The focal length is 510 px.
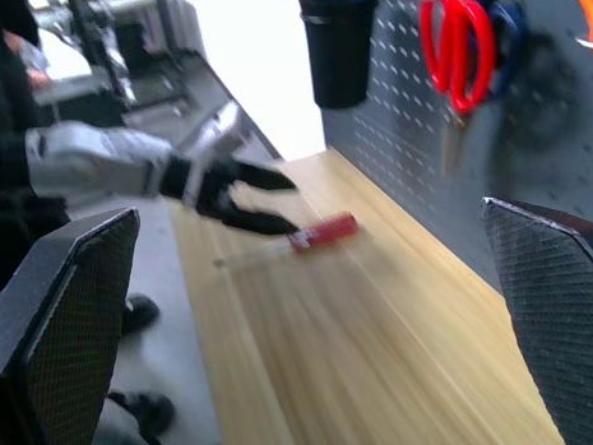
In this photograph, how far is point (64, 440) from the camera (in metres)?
0.07

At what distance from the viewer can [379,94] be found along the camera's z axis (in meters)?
0.60

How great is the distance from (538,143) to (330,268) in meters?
0.27

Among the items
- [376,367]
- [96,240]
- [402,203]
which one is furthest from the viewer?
[402,203]

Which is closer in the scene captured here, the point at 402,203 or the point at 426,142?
the point at 426,142

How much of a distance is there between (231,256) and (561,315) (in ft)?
1.80

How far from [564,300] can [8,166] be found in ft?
1.60

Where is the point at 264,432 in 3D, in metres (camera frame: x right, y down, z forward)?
(-0.025, 0.167, 0.409)

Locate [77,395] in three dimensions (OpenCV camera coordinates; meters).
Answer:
(-0.031, 0.024, 0.070)

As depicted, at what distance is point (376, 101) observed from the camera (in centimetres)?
61.7

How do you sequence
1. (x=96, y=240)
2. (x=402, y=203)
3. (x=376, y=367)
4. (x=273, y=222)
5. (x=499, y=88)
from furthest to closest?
(x=402, y=203) > (x=273, y=222) > (x=376, y=367) > (x=499, y=88) > (x=96, y=240)

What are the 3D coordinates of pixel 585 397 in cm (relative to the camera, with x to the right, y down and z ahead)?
(4.1, 2.5, 7.5)

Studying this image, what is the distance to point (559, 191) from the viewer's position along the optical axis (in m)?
0.37

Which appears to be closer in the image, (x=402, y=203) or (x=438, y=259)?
(x=438, y=259)

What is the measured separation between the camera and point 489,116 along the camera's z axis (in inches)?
16.40

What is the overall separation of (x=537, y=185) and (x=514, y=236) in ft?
1.08

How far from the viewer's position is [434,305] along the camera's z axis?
0.50 m

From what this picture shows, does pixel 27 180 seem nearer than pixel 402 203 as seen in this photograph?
Yes

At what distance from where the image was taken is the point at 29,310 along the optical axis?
63 millimetres

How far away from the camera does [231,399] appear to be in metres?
0.44

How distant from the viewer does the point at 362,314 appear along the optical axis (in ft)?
1.65

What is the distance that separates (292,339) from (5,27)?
2.457 ft

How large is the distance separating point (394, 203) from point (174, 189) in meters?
0.30
